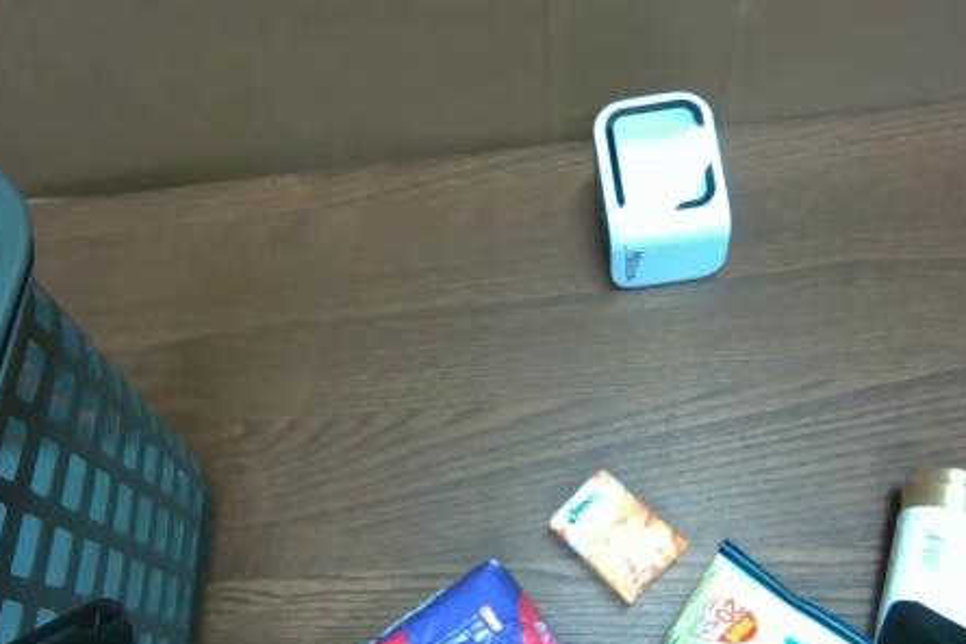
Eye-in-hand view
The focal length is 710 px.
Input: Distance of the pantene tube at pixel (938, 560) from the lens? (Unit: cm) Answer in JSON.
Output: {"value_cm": 41.9}
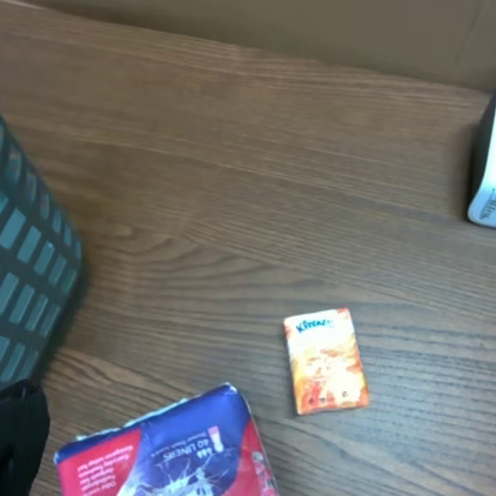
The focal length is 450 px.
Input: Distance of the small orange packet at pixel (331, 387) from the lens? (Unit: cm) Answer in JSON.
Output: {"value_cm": 33.0}
